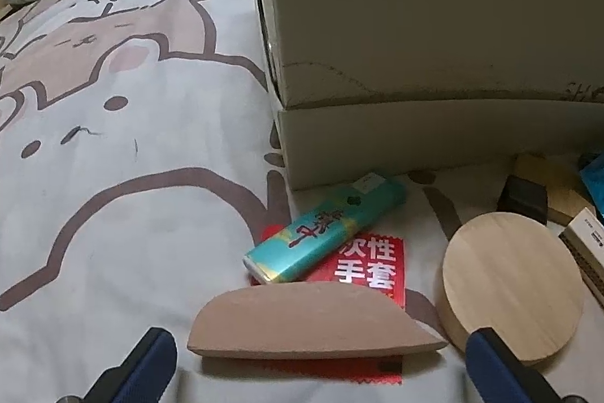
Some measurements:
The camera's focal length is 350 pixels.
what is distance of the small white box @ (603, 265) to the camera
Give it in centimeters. ~11.6 cm
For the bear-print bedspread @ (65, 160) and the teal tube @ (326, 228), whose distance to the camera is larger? The bear-print bedspread
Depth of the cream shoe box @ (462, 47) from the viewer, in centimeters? ~11.7 cm
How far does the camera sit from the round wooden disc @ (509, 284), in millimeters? ~118 mm
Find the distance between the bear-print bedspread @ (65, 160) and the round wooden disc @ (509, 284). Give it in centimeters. ~26.1 cm
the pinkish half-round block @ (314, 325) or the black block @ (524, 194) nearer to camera The pinkish half-round block
